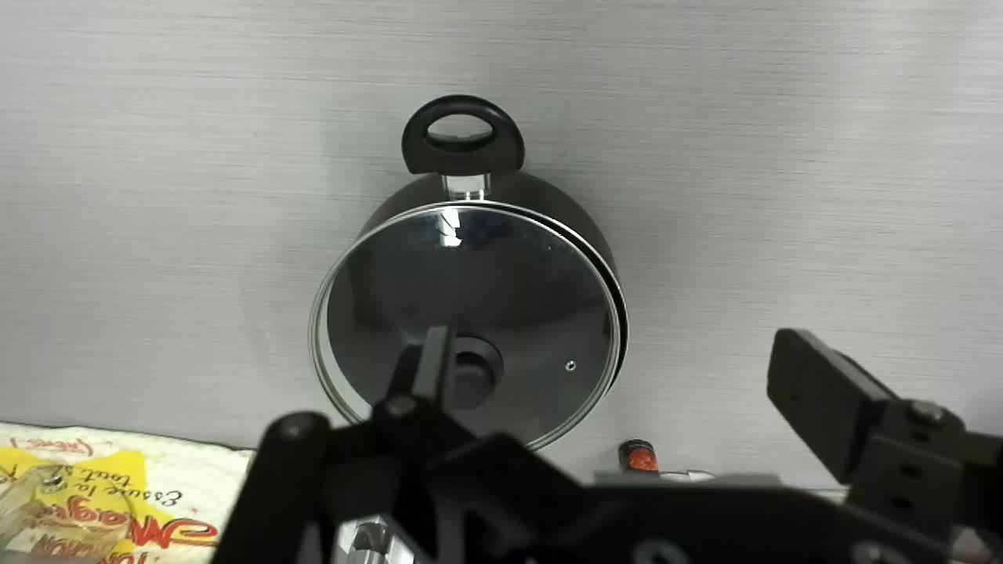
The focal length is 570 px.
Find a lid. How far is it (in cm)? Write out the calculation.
Pixel: (465, 267)
Endpoints: (318, 298), (619, 340)
Span in pixels = √((619 − 318)² + (340 − 298)²) = 304 px
Actual span ≈ 23.5 cm
Depth = focal length × actual span ÷ span in pixels = 570 × 23.5 ÷ 304 = 44.1 cm
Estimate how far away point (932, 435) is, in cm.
10.9
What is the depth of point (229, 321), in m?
0.608
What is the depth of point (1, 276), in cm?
59.4
